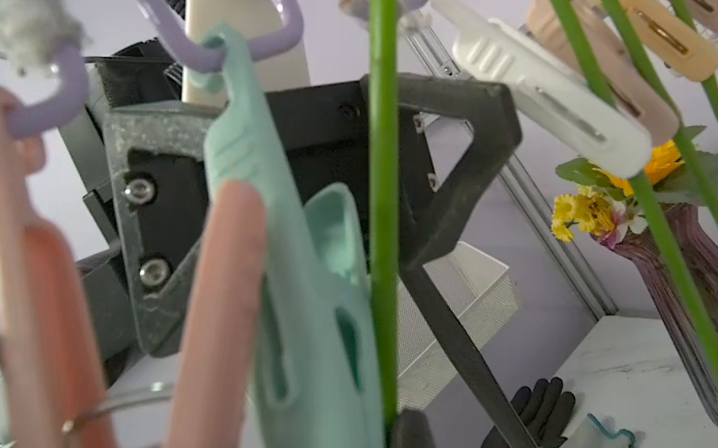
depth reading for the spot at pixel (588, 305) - 841 millimetres
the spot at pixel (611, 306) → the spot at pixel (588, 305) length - 36 millimetres
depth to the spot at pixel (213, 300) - 71 millimetres
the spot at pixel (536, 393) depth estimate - 726 millimetres
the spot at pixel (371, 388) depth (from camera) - 84 millimetres
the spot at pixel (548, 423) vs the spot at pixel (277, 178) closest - the spot at pixel (277, 178)
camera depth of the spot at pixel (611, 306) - 814 millimetres
